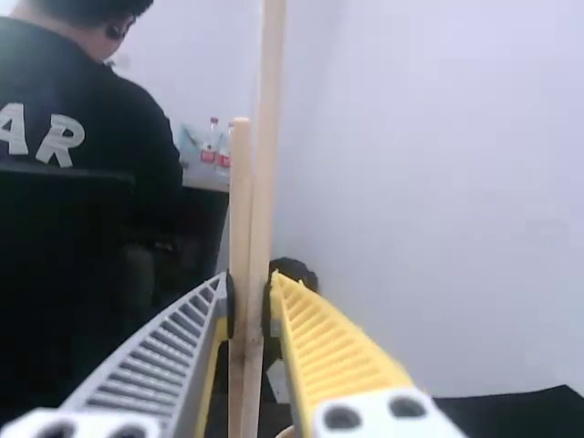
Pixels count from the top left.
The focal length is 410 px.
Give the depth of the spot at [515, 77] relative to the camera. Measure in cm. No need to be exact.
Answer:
About 54 cm from the camera.
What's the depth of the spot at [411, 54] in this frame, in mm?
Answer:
Depth: 705 mm.
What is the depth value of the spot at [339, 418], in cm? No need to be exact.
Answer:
It's roughly 7 cm from the lens.
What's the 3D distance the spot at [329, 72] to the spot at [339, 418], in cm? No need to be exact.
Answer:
They're about 93 cm apart.
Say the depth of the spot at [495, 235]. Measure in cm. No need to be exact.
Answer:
Depth: 53 cm.
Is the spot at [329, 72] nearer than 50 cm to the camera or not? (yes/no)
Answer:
No.
